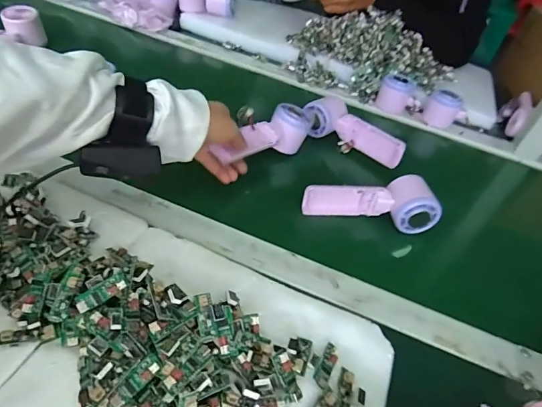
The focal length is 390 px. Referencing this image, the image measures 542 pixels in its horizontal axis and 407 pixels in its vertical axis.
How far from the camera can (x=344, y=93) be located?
73.0cm

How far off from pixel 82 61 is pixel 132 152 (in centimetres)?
8.6

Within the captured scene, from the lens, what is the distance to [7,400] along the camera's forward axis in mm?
276

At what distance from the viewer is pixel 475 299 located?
79.4 centimetres

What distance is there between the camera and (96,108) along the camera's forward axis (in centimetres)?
33.2

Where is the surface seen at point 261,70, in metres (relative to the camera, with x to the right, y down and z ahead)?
(-0.018, -0.267, 0.776)

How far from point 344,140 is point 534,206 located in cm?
39.2

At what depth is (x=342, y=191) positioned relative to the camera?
1.549ft

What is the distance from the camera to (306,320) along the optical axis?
365 mm

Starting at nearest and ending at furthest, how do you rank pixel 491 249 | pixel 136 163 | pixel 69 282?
pixel 69 282, pixel 136 163, pixel 491 249

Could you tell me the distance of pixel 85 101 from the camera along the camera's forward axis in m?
0.324

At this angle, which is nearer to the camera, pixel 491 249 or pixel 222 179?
pixel 222 179

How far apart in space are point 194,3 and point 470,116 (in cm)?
59.7

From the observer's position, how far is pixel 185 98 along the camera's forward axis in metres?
0.382

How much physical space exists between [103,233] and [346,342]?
26.3 centimetres

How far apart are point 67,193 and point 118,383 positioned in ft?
0.791

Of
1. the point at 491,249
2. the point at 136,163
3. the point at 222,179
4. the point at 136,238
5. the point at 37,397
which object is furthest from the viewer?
the point at 491,249

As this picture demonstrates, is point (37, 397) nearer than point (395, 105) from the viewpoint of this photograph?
Yes

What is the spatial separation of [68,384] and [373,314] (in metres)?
0.276

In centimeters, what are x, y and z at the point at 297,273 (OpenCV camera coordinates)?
(2.9, 7.5, 41.7)

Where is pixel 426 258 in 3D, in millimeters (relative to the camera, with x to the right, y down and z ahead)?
(340, 119, 843)

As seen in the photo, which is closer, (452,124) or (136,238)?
(136,238)

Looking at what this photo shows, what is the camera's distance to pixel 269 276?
402 millimetres
